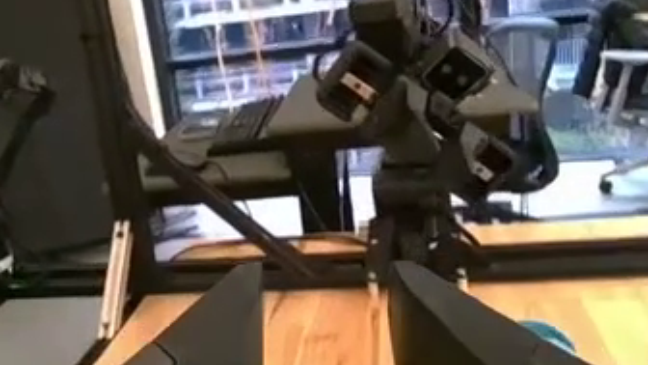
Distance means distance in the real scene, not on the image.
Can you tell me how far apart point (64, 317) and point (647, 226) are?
2.629 feet

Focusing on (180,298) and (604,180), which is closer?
(180,298)

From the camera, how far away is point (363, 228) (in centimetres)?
97.5

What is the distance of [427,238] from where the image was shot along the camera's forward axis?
0.780 metres

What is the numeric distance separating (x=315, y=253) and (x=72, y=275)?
36.3cm

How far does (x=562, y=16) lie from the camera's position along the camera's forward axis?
12.164 feet

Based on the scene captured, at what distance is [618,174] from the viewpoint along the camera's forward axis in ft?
12.222

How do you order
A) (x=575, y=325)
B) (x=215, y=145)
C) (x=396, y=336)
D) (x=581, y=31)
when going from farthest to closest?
1. (x=581, y=31)
2. (x=215, y=145)
3. (x=575, y=325)
4. (x=396, y=336)

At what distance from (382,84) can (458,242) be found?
1.139ft

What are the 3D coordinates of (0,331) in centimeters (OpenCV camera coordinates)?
(-44.9, 20.6, 83.0)

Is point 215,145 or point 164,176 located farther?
point 215,145

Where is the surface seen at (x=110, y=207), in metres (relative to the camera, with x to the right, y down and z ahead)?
(-0.287, 0.034, 0.819)

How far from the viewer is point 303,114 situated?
121.4cm

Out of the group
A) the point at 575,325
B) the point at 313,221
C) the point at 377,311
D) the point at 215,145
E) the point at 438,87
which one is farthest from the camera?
the point at 215,145

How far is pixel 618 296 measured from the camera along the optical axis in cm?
73.2

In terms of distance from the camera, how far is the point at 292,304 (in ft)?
2.584

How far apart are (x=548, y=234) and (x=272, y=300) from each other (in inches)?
15.54

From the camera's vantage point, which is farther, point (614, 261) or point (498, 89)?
point (498, 89)

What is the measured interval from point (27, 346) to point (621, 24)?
10.863 ft

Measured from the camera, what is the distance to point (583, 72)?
3559 mm

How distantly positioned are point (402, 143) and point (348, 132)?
21.87 inches

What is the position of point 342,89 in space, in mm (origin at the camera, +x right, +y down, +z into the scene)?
(15, -79, 537)

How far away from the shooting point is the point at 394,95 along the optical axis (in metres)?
0.516
